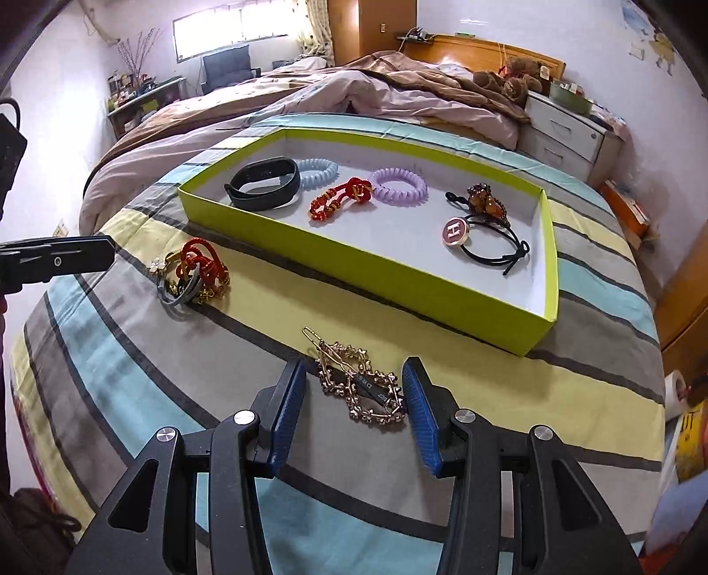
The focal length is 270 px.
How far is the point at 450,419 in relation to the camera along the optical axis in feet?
0.246

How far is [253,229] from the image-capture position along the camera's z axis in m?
0.161

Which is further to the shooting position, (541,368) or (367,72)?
(367,72)

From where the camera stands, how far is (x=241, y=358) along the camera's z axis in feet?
0.427

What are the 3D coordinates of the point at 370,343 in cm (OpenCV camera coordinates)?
(0.9, 2.3, 13.5)

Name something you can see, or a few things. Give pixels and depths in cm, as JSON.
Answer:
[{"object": "gold hair clip", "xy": [360, 389], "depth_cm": 12.0}, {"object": "green tray", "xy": [398, 283], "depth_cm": 13.2}, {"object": "striped counter", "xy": [132, 354], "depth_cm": 12.8}]

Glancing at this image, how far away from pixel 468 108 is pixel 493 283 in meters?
0.999

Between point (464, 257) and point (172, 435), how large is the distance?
18.1 cm

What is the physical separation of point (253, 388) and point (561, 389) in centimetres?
16.3

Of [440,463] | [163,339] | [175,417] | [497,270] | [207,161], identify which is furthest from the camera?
[207,161]

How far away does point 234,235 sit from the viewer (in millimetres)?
182

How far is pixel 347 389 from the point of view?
0.392 ft

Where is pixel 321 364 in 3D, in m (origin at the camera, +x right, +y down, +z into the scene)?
(-0.014, 0.032, 0.127)

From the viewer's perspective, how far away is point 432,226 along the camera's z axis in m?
0.188

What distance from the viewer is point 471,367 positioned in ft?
0.407

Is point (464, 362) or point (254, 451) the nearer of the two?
point (254, 451)

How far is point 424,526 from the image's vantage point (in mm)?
78

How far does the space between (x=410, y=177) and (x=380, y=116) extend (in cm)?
71.8
